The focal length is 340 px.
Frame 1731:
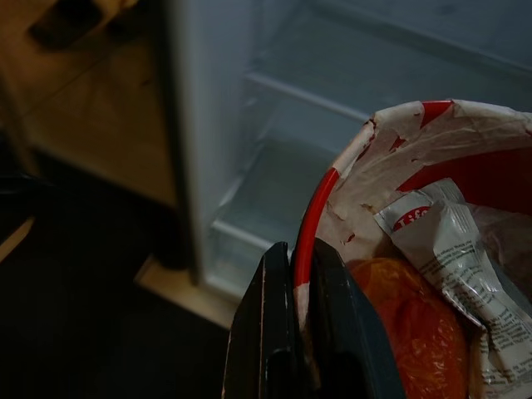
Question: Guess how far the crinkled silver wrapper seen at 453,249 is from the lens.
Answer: 12 cm from the camera.

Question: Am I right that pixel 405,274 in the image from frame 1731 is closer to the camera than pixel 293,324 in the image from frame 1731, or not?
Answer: nope

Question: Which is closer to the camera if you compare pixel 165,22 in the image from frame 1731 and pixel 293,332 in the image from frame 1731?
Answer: Pixel 293,332 in the image from frame 1731.

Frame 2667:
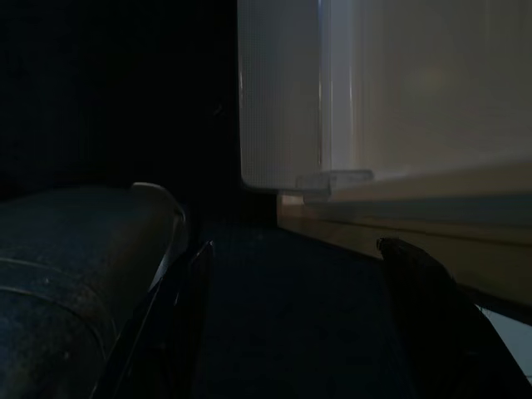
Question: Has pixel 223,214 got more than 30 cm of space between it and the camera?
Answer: yep

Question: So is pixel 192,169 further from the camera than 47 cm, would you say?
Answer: yep

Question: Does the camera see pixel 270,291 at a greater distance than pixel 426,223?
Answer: yep

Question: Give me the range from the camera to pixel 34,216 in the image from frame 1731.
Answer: I'd say 80 cm.

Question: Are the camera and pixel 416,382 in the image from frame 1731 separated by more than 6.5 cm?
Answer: yep

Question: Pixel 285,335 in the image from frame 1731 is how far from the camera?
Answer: 7 cm, roughly.

